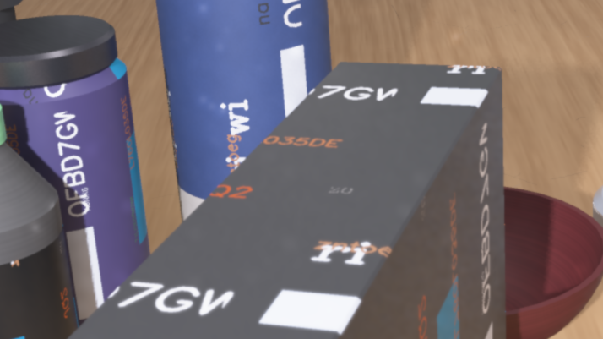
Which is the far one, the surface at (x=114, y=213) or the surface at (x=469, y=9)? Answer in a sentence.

Of the surface at (x=114, y=213) and the surface at (x=469, y=9), the one sitting further away is the surface at (x=469, y=9).

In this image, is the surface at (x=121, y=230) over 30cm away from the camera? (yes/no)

Yes.

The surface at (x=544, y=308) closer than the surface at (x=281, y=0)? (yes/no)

Yes.

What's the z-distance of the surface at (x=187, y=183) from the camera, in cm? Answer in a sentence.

Seen from the camera, the surface at (x=187, y=183) lies at a depth of 66.5cm.

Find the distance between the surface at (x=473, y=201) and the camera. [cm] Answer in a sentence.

The range from the camera to the surface at (x=473, y=201) is 40.9cm.

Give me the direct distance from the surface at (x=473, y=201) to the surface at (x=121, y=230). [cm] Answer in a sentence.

distance from the surface at (x=473, y=201) to the surface at (x=121, y=230) is roughly 22.2cm

